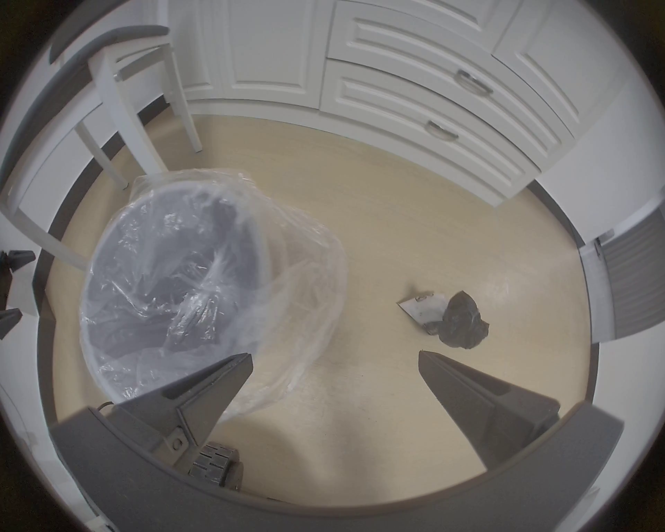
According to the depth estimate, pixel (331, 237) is 16.5 inches from the camera.
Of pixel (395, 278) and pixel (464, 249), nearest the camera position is pixel (395, 278).
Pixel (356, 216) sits 17.9 inches from the camera.
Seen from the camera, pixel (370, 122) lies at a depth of 19.3 inches.
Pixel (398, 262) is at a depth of 16.8 inches.
